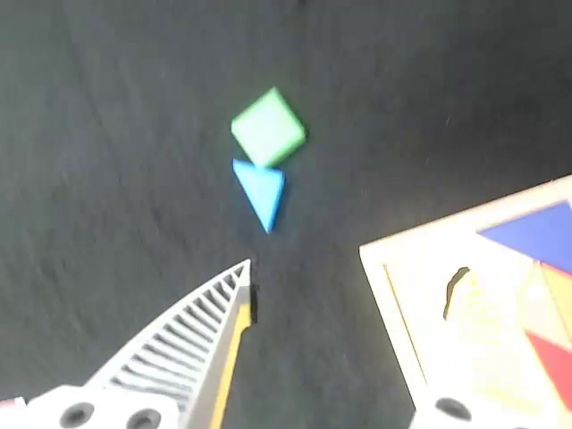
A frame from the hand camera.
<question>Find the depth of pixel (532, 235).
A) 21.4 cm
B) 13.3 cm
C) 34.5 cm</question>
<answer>A) 21.4 cm</answer>
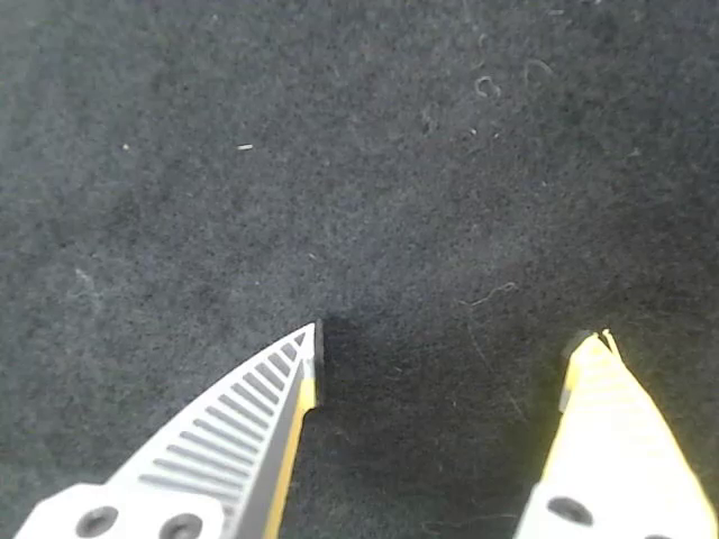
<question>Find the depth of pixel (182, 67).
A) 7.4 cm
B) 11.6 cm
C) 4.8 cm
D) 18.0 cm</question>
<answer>B) 11.6 cm</answer>
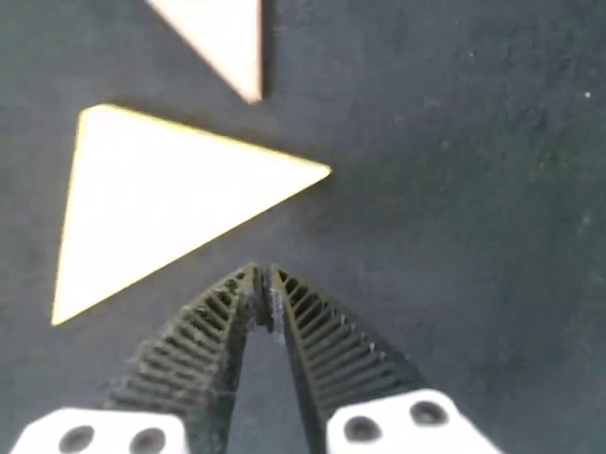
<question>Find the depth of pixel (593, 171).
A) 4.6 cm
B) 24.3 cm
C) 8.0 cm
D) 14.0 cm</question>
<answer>D) 14.0 cm</answer>
